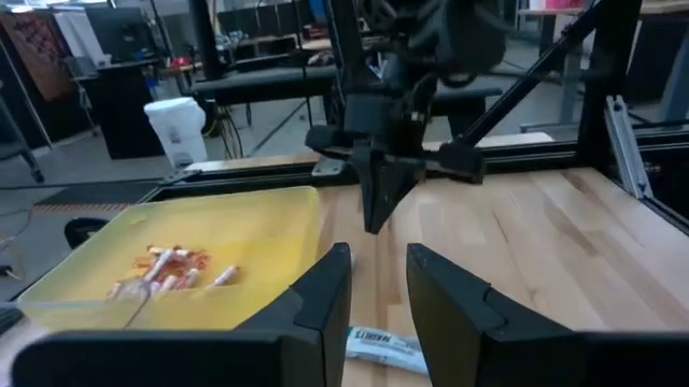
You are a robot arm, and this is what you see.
The yellow tray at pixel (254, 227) sits on which side of the fingers, left or right?
=> left
How far should I advance the hand so its fingertips are level with the yellow tray?
=> about 333 mm
